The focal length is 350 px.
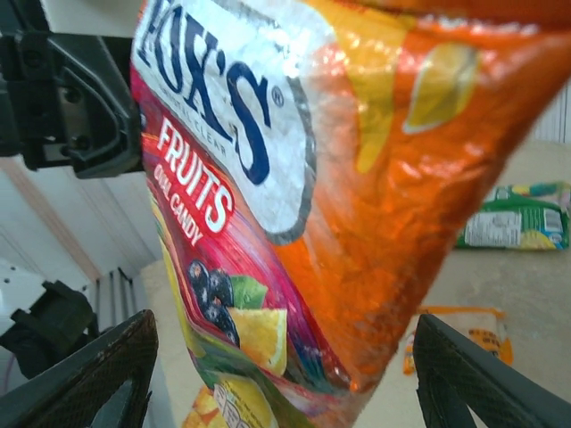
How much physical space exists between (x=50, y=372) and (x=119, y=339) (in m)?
0.014

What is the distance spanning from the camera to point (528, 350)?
1.037ft

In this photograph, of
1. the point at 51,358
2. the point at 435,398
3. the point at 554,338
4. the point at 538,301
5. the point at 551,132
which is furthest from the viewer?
the point at 551,132

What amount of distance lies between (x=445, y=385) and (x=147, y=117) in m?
0.112

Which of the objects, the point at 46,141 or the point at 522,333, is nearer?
the point at 46,141

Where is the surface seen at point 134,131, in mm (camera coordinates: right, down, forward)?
(-54, -29, 126)

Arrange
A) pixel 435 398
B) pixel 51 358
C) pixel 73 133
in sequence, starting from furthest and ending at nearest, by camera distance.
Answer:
1. pixel 51 358
2. pixel 73 133
3. pixel 435 398

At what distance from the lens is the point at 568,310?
0.334m

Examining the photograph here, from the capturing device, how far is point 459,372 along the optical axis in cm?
7.3

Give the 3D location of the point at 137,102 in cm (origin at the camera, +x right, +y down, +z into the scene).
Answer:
(-5.0, -3.8, 12.1)

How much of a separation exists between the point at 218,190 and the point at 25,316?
0.418 meters

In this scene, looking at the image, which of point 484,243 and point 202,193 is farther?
point 484,243

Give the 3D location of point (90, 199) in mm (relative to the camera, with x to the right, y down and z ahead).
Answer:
(-389, -25, 705)

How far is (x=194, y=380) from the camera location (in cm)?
42.3

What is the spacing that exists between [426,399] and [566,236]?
0.412m

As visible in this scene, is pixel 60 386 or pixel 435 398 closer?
pixel 60 386

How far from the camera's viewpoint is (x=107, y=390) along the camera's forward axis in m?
0.068

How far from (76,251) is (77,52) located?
687 millimetres

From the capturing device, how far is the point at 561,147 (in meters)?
0.561

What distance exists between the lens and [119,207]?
28.83 inches

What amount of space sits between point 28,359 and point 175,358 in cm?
16.4

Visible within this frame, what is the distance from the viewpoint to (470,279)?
406 millimetres

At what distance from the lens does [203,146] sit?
0.083 metres
